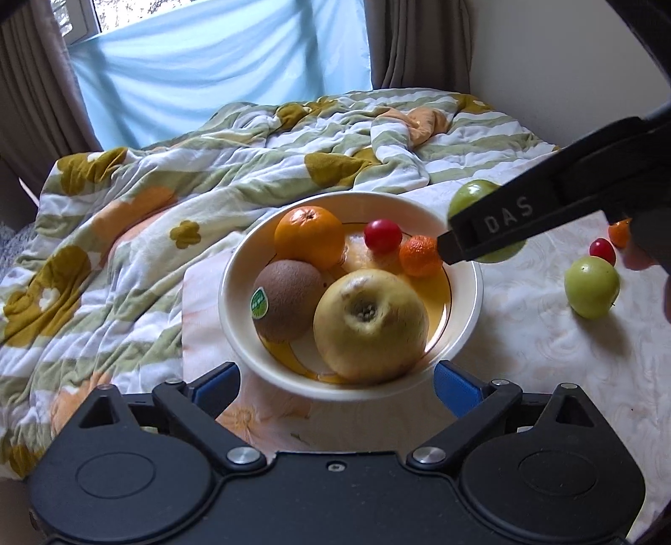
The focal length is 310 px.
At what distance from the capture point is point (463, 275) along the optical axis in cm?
22.2

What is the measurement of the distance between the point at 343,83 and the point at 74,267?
1.33 m

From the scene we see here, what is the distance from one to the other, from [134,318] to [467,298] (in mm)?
556

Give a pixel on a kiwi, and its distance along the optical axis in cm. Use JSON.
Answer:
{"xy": [287, 300], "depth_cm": 20.3}

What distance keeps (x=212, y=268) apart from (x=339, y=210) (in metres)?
0.13

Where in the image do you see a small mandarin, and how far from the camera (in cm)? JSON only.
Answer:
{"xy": [420, 256], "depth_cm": 23.1}

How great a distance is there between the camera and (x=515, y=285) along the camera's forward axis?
24.0 centimetres

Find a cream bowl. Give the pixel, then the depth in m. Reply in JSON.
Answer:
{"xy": [234, 268], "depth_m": 0.242}

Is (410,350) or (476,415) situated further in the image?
(410,350)

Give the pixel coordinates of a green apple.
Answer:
(473,194)

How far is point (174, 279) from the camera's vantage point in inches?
21.46

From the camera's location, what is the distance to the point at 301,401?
19.6 cm

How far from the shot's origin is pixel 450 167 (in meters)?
0.71

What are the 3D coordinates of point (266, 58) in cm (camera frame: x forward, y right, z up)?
(111.0, -29.4, 93.2)

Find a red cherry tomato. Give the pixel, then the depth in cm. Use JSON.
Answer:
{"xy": [382, 235], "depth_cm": 25.5}

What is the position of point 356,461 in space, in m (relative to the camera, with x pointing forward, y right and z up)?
(0.058, 0.005, -0.040)

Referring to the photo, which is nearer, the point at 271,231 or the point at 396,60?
the point at 271,231

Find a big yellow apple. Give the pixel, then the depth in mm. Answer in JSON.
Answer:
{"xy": [370, 323], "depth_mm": 163}

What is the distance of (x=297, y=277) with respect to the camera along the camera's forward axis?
0.21m

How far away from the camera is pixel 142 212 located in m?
0.65

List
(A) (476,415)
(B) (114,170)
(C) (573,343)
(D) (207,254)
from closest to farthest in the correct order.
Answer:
(A) (476,415), (C) (573,343), (D) (207,254), (B) (114,170)

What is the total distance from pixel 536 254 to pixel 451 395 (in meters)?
0.22

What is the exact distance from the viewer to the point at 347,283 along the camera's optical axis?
0.580 feet
